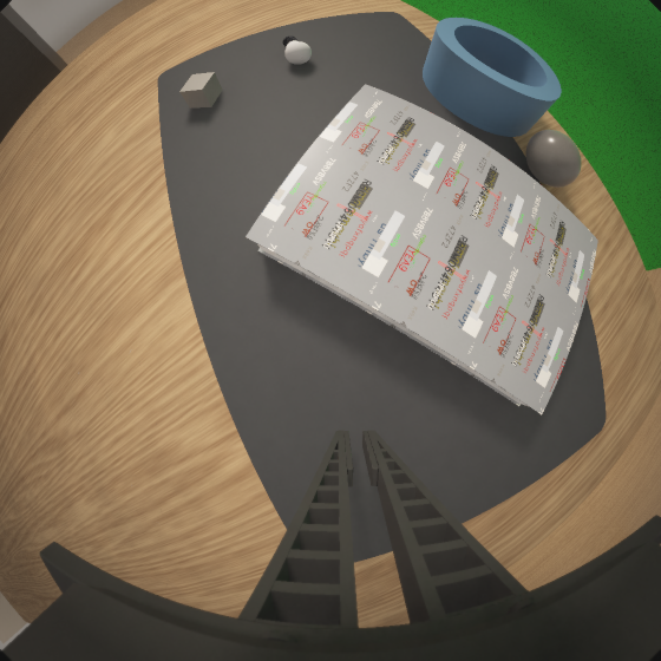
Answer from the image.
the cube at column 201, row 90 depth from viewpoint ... 13.7cm
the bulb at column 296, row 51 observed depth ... 13.9cm
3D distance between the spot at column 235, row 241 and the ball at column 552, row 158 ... 20.8cm
